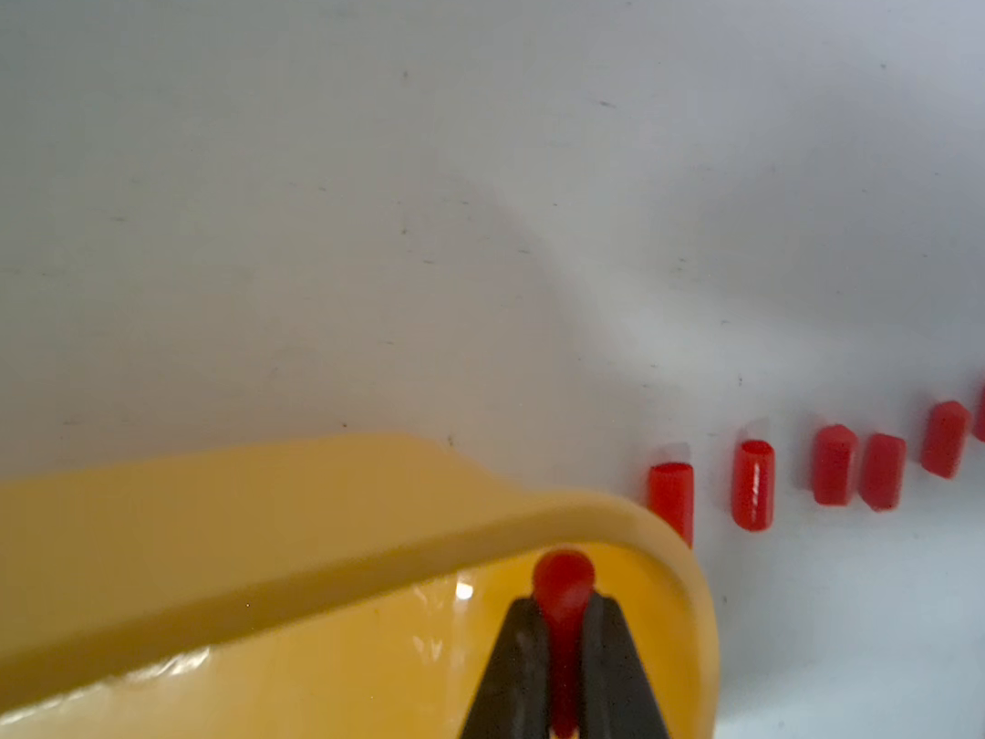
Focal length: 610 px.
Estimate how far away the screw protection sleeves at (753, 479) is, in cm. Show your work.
True size ~ 2.6 cm
Edge pixels: (750, 530), (756, 440)
Size in the image = sqrt((756 - 750)**2 + (530 - 440)**2) = 90 px
Distance = focal length * true size / size in the image = 610 * 2.6 / 90 = 17.6 cm
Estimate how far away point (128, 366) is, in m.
0.114
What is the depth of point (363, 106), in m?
0.126
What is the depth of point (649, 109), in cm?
15.4
